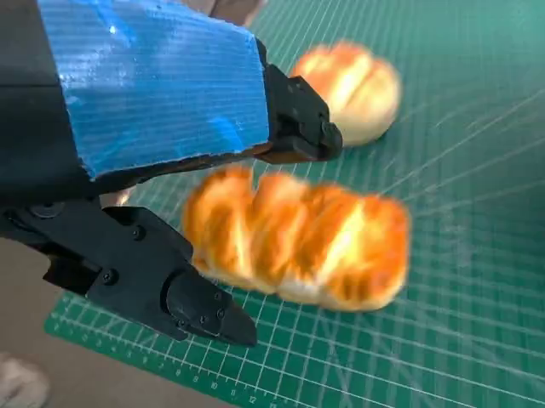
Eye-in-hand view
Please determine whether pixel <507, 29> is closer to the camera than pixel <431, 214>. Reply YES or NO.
NO.
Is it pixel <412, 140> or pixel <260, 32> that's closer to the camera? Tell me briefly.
Pixel <412, 140>, I think.
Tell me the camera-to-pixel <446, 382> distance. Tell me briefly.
Maybe 14.3 cm.
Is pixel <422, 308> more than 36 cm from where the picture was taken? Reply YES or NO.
NO.
